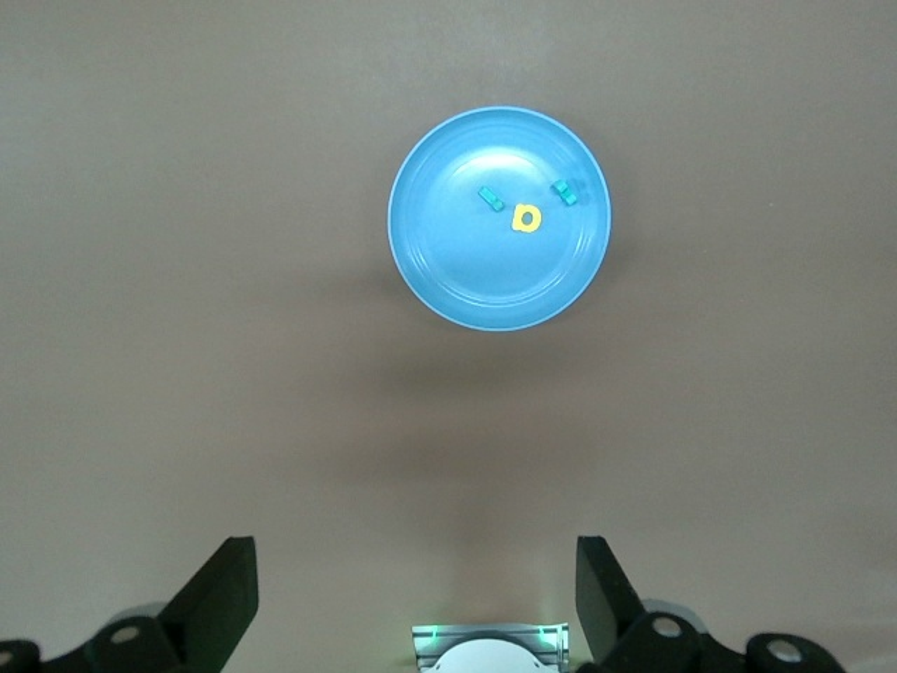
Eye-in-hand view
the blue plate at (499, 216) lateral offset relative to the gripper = 0.05 m right.
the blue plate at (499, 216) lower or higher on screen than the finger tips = Higher.
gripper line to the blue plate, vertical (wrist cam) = 0.15 m up.
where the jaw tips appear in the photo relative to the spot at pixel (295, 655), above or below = Above.
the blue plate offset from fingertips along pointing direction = 0.35 m.
